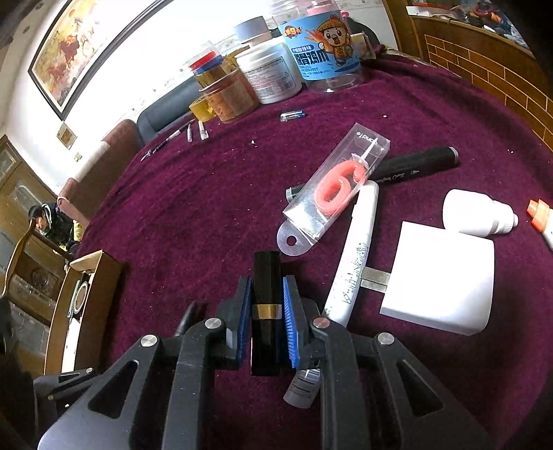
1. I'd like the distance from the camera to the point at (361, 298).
That's 10.4 cm.
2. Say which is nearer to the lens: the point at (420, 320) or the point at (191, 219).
The point at (420, 320) is closer to the camera.
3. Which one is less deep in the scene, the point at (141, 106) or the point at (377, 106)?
Should be the point at (377, 106).
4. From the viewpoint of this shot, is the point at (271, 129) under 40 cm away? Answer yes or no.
Yes.
